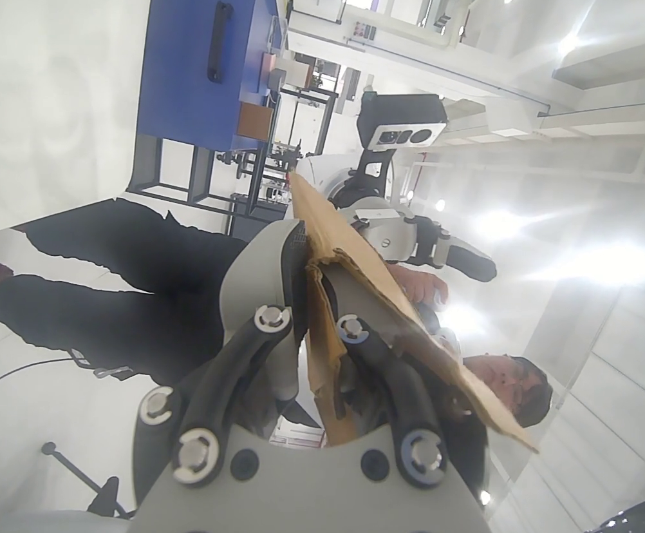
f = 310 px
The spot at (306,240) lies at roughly 13 cm from the camera.
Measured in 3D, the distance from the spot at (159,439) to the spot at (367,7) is 747 cm.
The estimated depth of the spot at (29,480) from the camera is 145 cm.
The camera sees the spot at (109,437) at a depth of 227 cm.
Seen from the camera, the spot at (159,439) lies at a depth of 7 cm.
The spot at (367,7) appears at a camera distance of 554 cm.
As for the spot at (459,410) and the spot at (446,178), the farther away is the spot at (446,178).
